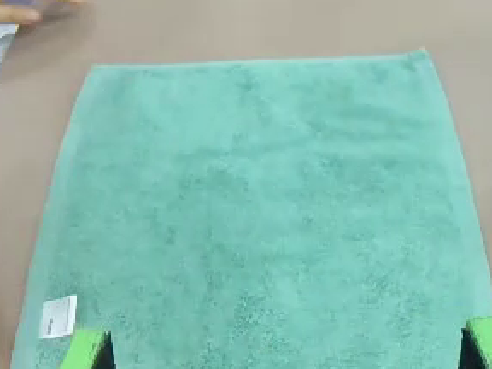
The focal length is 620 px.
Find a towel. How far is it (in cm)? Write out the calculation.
Position in the image: (263, 226)
Edges: (36, 245), (478, 224)
Apparent size = √((478 − 36)² + (245 − 224)²) = 442 px
Physical size ≈ 35.0 cm
Distance = focal length × physical size ÷ apparent size = 620 × 35.0 ÷ 442 = 49.1 cm
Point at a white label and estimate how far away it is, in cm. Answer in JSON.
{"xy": [58, 313], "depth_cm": 42.9}
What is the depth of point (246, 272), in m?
0.45
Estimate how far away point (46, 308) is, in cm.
43.2
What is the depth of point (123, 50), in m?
0.62
